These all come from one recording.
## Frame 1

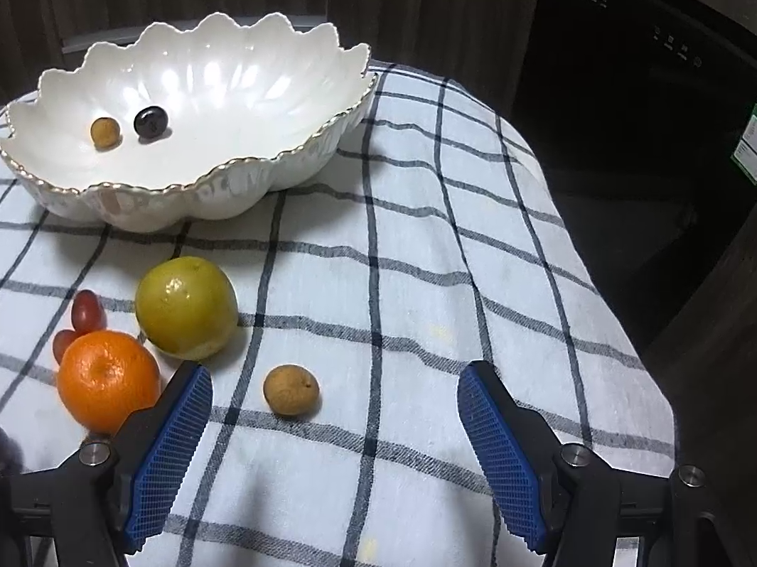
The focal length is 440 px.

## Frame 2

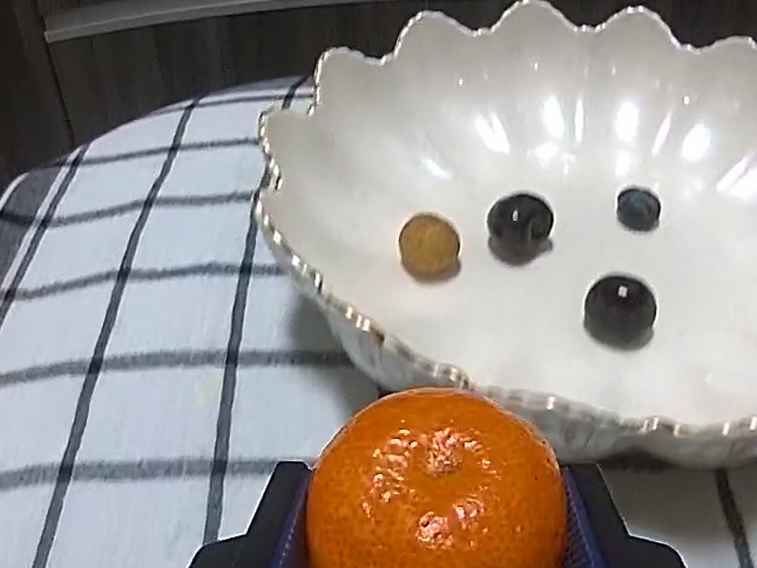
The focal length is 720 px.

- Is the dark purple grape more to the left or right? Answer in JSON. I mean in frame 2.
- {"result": "right"}
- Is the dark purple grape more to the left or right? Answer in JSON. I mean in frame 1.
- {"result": "left"}
